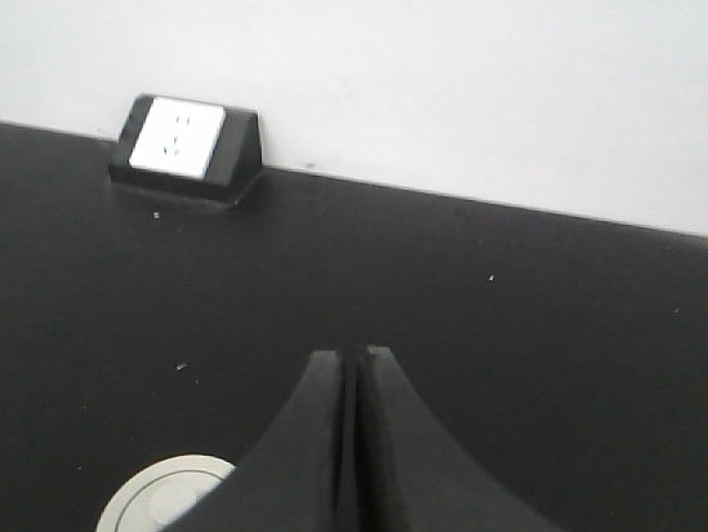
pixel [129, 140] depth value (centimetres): 69.9
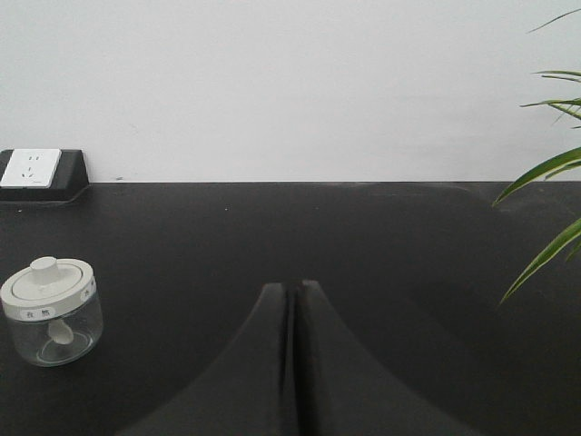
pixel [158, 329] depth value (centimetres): 49.2
